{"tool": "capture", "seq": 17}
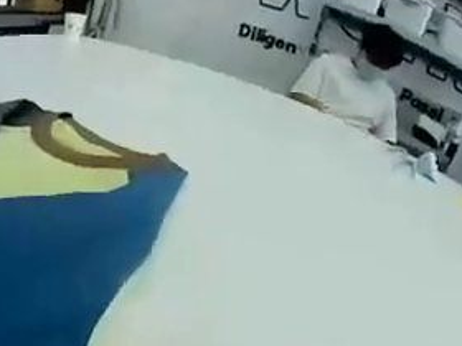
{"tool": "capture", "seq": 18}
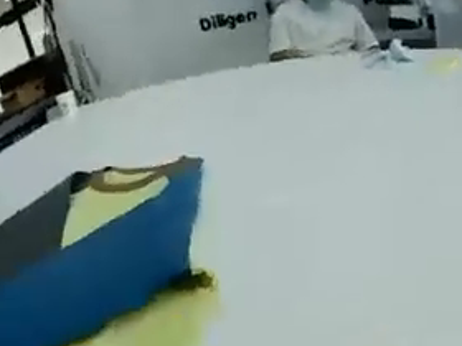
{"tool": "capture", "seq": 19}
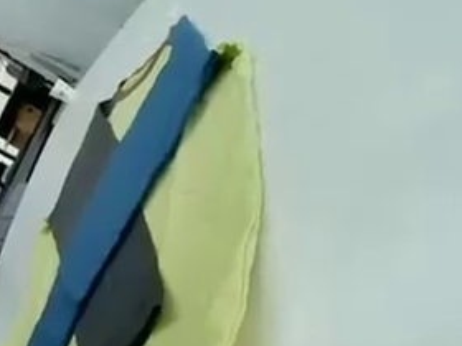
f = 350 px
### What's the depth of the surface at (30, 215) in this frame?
About 64.5 centimeters from the camera.

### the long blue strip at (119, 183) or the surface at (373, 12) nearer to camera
Pretty sure it's the surface at (373, 12).

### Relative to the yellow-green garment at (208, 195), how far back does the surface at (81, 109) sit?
Approximately 59.8 centimeters.

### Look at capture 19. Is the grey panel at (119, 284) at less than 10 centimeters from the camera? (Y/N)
N

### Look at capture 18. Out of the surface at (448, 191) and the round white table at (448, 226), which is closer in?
The nearer one is the round white table at (448, 226).

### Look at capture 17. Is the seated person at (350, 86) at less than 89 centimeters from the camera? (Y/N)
N

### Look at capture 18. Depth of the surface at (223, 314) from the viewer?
Roughly 19.7 centimeters.

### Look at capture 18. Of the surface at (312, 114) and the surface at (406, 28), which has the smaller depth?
That would be the surface at (312, 114).

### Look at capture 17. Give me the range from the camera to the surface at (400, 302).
Its depth is about 22.6 centimeters.

